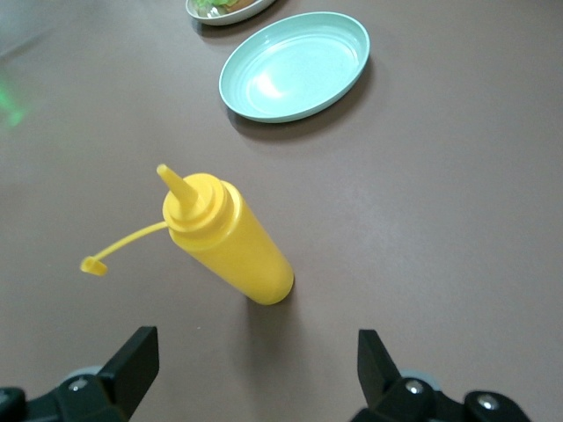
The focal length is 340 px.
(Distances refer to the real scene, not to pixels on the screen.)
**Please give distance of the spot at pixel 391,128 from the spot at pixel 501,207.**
0.135 meters

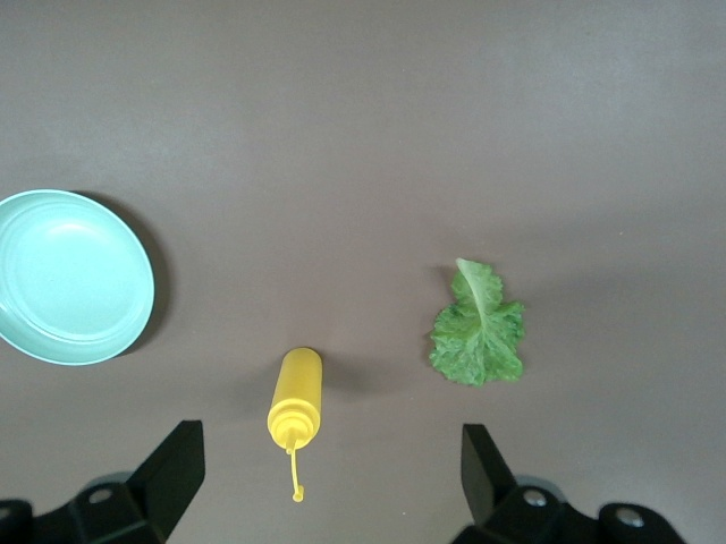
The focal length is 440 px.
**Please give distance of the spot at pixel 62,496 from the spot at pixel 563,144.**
0.756 meters

